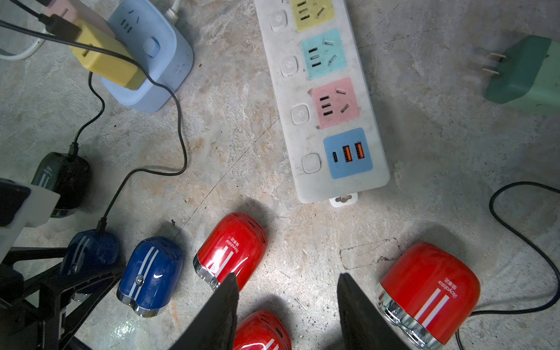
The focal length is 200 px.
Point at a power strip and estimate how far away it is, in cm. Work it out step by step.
Location: (315, 187)
Endpoints: (277, 107), (367, 87)
Span in the image = √((367 − 277)² + (107 − 87)²) = 92 px
Physical span ≈ 7.7 cm
Distance = focal length × physical span ÷ span in the image = 200 × 7.7 ÷ 92 = 16.7 cm
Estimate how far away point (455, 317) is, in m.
0.147
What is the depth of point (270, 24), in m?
0.183
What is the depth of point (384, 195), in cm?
18.7
